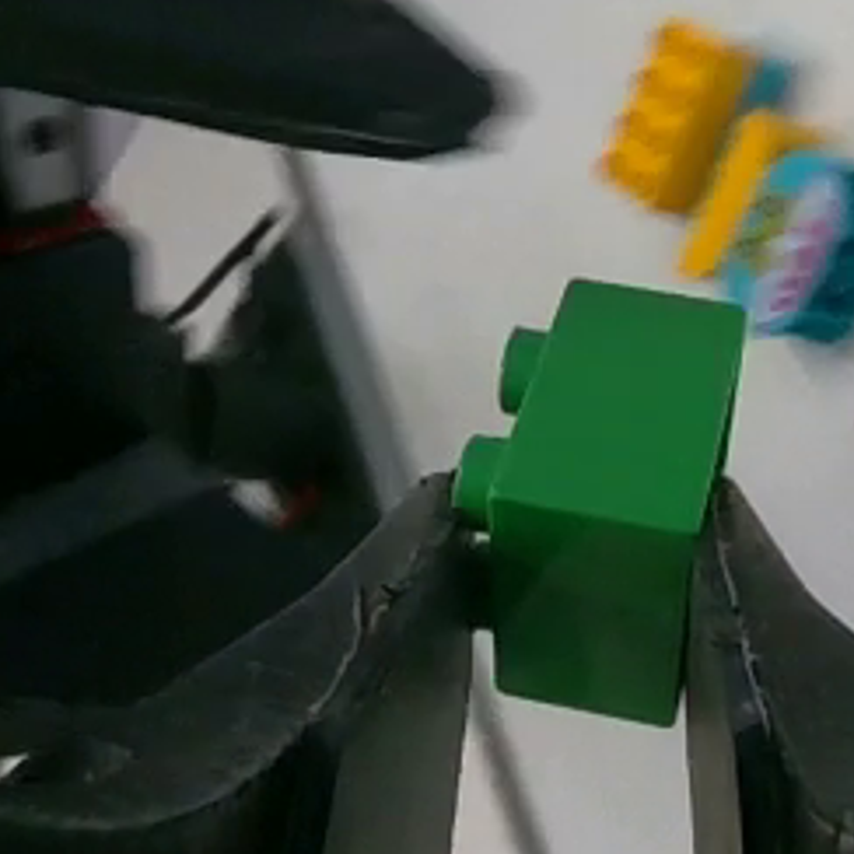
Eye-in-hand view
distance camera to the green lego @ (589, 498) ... 12 cm
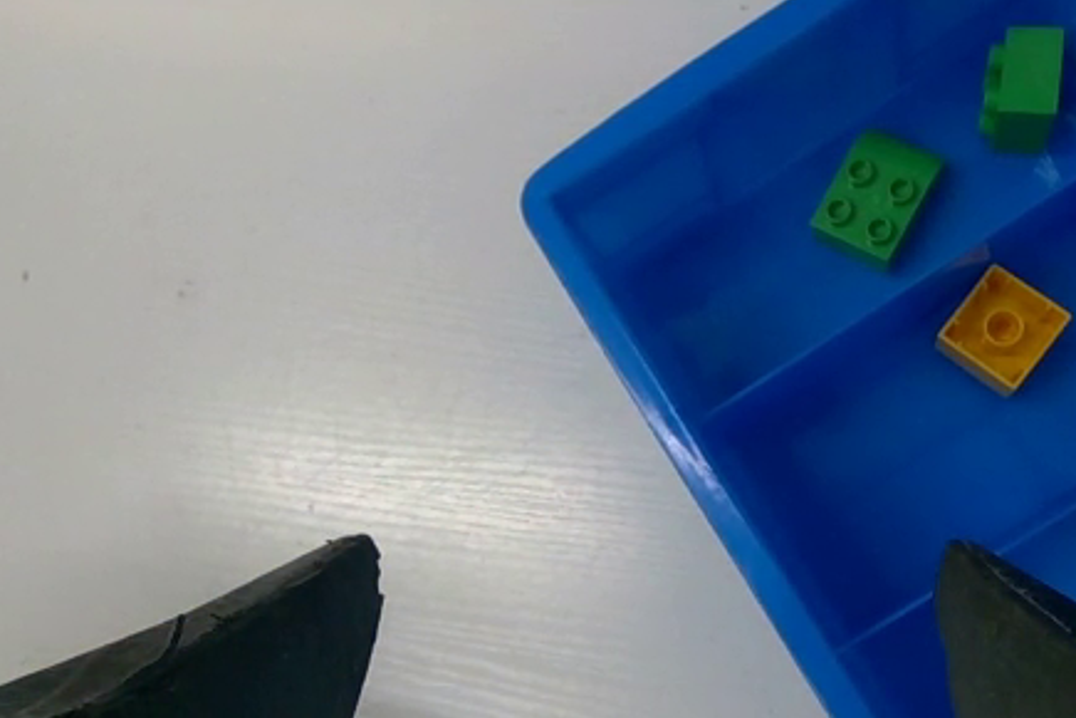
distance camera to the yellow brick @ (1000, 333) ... 33 cm
